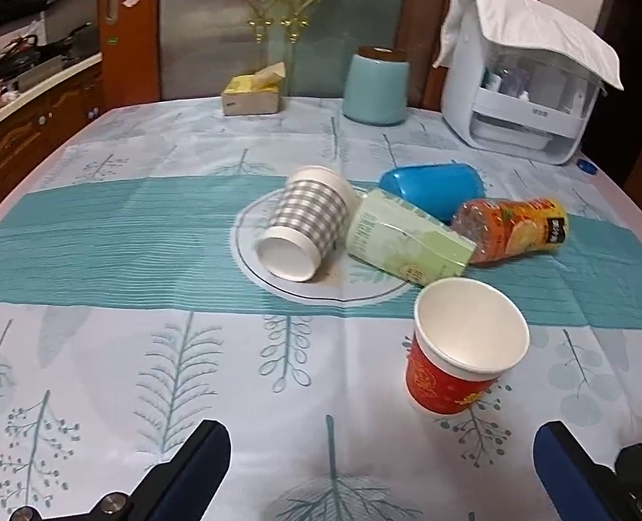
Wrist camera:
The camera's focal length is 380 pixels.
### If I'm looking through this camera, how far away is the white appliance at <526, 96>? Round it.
53cm.

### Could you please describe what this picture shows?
A table with a leaf-patterned cloth holds paper cups, a blue cup, a green carton, a bottle of orange drink and a few other household items, with two dark gripper fingers in the foreground.

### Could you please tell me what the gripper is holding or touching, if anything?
The gripper is not holding anything.

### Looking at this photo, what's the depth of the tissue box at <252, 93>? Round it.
62cm.

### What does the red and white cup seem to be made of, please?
It seems to be made of paper.

